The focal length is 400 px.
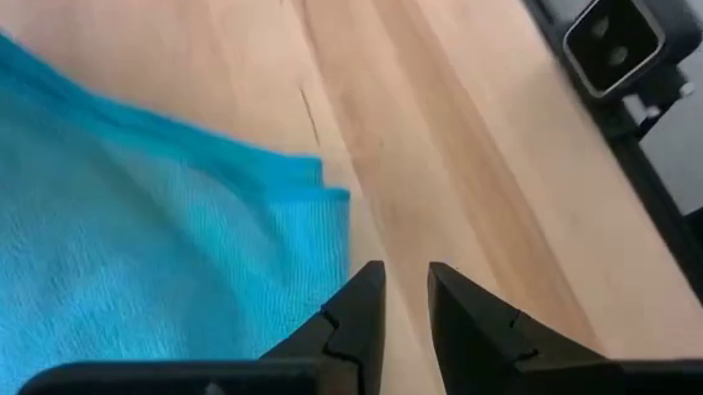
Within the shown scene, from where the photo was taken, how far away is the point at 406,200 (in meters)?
0.183

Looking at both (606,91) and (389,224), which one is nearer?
(389,224)

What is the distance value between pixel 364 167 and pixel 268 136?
0.152 ft

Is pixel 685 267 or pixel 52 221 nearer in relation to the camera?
pixel 52 221

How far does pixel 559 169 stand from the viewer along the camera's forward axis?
0.201m

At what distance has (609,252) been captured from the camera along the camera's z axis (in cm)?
18.7

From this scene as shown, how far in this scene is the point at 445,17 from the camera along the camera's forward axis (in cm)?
23.0

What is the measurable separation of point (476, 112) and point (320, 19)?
3.82 inches

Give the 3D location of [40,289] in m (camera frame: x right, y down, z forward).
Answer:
(-0.099, 0.029, 0.130)

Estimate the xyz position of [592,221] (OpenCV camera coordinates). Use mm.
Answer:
(120, 12, 192)

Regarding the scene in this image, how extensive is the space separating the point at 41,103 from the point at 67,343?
9.0cm

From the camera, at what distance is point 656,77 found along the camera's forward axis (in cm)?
18.3

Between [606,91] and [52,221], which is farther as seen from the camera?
[606,91]

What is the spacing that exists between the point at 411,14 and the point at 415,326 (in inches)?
6.70

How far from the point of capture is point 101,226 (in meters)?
0.142

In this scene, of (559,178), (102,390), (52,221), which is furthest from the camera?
(559,178)

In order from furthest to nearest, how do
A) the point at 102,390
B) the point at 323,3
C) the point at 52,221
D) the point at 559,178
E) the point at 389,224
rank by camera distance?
1. the point at 323,3
2. the point at 559,178
3. the point at 389,224
4. the point at 52,221
5. the point at 102,390

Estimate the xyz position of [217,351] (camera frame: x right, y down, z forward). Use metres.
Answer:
(-0.046, 0.052, 0.137)

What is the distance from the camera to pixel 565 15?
0.239 m

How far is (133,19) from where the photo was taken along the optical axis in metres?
0.200

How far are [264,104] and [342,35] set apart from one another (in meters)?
0.060

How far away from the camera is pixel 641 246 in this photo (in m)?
0.191

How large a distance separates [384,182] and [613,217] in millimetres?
119
